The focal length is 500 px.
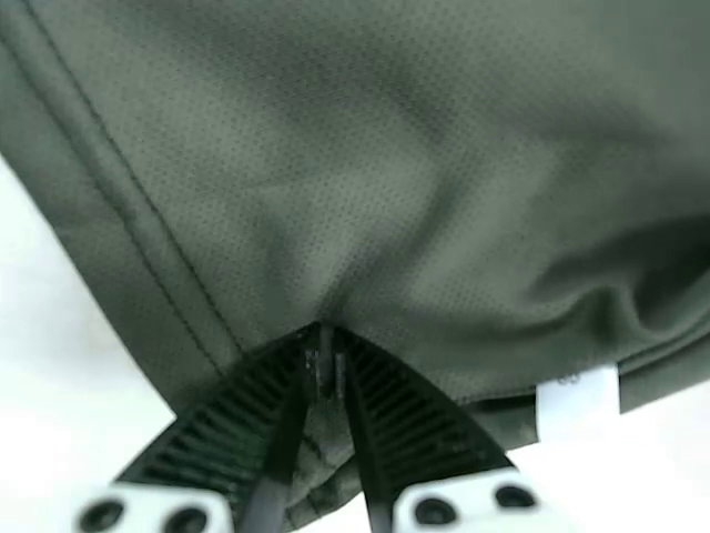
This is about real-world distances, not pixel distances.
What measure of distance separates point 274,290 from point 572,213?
7.1 cm

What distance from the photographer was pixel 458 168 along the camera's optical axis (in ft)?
0.34

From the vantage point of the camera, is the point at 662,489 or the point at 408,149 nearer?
the point at 408,149

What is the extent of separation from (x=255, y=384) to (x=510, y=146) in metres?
0.07

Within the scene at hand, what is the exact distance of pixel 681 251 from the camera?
0.12m

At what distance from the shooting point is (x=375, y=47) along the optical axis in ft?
0.30

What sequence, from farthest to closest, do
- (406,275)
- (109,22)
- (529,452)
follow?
(529,452) → (406,275) → (109,22)

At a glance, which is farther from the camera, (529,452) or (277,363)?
(529,452)

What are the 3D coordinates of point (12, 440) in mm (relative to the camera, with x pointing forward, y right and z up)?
(135, -92, -47)

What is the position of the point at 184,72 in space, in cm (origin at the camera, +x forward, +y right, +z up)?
(9.4, -3.2, 3.6)

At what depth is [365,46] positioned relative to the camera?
0.09 metres

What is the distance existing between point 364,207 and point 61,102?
0.200 feet

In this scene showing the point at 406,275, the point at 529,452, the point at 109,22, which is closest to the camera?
the point at 109,22

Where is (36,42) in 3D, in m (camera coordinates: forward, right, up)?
(0.090, -0.057, 0.040)

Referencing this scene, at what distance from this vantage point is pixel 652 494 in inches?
5.93

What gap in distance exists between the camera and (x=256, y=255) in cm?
10.9

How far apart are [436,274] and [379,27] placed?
53 millimetres

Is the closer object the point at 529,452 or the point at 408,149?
the point at 408,149

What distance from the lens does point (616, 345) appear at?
12.6 centimetres

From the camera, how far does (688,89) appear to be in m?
0.10

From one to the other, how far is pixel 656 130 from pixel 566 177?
0.02 metres

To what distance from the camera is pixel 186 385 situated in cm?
12.5

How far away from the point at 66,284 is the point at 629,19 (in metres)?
0.13
